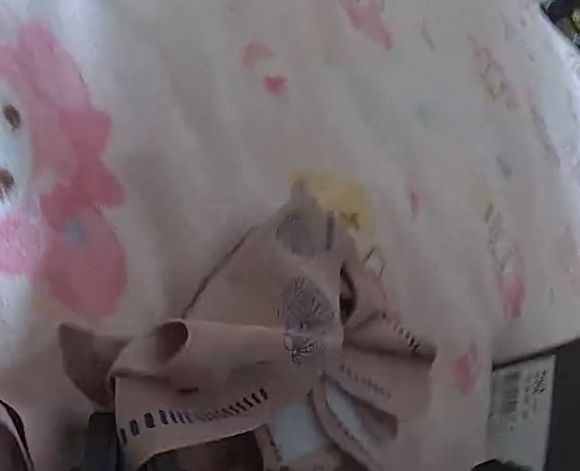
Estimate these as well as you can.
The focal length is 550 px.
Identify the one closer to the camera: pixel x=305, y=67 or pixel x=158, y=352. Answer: pixel x=158, y=352
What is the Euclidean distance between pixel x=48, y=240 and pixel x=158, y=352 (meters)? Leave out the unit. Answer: 0.044
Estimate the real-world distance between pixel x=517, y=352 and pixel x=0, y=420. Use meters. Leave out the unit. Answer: 0.327
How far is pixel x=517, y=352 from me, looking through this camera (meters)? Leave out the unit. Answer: 0.338
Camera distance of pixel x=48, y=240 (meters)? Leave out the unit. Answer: 0.130
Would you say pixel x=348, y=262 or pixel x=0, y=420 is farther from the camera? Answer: pixel x=348, y=262
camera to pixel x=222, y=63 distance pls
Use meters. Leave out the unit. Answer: 0.204
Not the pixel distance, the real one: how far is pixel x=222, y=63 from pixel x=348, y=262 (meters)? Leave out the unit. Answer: 0.089
